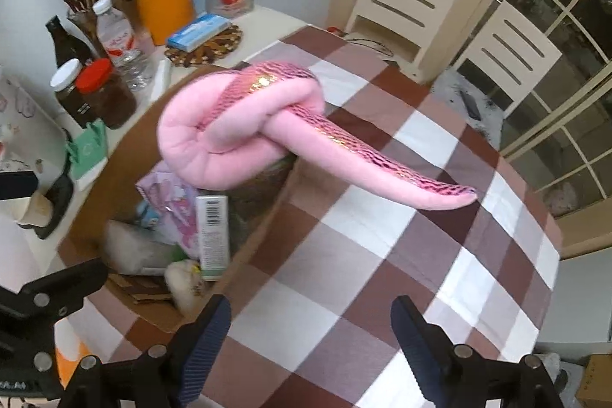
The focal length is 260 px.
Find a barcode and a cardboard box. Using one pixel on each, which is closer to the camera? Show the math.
Barcode: pixel (213, 218), depth ~ 24.4 cm
Cardboard box: pixel (114, 198), depth ~ 21.3 cm
Depths: 21.3 < 24.4
Closer to the camera: cardboard box
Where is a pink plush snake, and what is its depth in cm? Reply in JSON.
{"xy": [230, 124], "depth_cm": 16.6}
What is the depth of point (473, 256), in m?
0.381
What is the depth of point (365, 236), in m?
0.366
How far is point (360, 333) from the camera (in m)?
0.331
